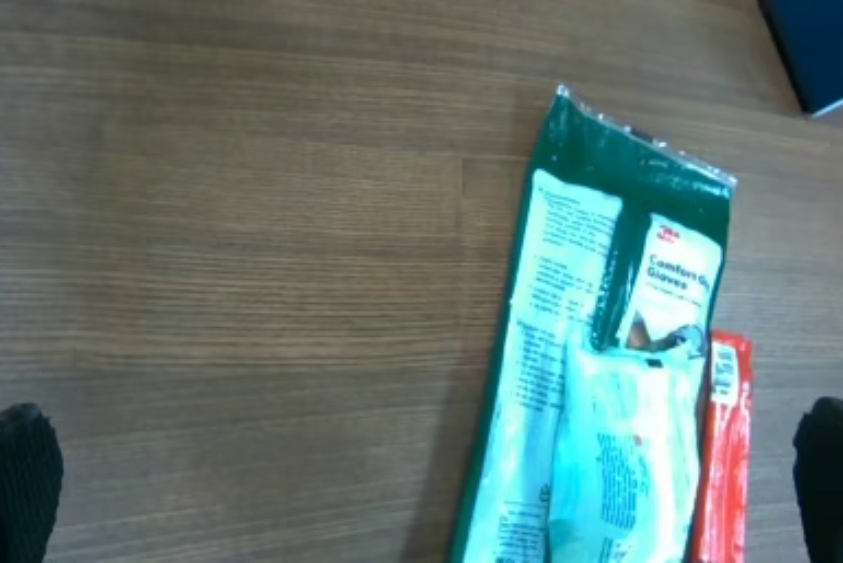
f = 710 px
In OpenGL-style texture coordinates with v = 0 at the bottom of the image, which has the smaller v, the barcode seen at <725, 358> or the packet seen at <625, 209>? the barcode
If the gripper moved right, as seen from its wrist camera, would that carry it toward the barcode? yes
